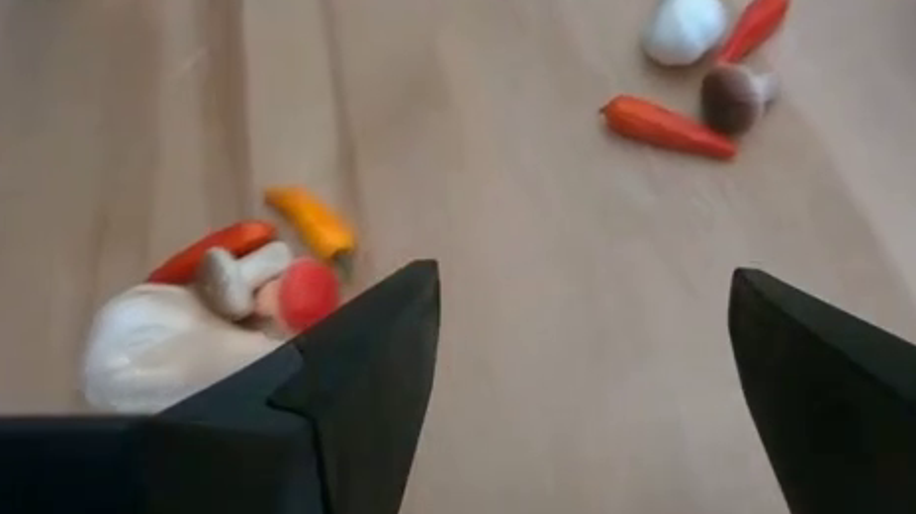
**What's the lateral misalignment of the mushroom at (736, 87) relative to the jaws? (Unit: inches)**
2.8 inches to the right

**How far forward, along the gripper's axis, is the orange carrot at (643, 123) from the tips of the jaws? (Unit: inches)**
about 6.2 inches

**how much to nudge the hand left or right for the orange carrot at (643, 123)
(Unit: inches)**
1.4 inches to the right

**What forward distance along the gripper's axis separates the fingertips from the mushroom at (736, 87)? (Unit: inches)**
about 6.0 inches

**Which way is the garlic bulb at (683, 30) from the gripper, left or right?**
right

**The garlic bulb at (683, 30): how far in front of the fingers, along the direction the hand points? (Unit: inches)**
about 7.0 inches

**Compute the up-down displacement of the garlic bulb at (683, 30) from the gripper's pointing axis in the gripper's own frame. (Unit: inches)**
0.8 inches up

